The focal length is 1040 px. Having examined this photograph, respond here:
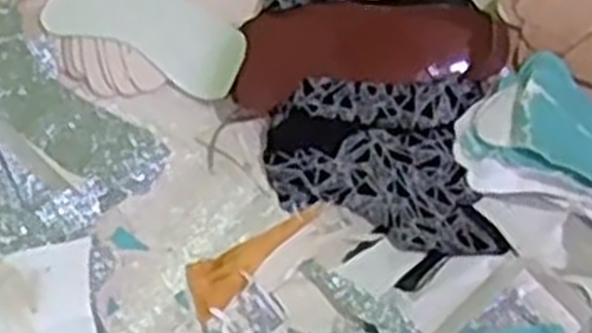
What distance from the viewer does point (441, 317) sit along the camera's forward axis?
0.709 m

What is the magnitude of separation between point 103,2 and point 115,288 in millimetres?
221

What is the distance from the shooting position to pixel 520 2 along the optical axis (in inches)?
32.41

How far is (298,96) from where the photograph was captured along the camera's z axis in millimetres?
764

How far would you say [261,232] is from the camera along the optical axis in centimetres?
73.9

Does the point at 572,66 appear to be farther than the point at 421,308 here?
Yes

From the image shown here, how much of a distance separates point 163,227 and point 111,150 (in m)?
0.070

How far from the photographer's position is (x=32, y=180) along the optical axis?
2.395 feet

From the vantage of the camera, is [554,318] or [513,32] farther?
[513,32]

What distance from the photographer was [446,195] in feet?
2.471

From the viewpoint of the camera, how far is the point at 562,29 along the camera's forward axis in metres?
0.818

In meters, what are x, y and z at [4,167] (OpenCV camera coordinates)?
(-0.209, 0.000, 0.731)

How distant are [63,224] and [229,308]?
5.17 inches

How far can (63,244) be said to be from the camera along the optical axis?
697 mm

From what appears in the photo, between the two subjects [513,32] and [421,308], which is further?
[513,32]

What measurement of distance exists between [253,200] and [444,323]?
0.159m

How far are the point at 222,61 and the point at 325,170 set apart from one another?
0.110 metres

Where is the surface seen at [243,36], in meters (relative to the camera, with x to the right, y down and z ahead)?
(-0.039, -0.095, 0.767)

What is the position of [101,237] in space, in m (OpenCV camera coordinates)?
(-0.137, 0.050, 0.725)

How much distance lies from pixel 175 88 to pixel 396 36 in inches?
6.59

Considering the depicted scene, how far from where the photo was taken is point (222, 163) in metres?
0.761
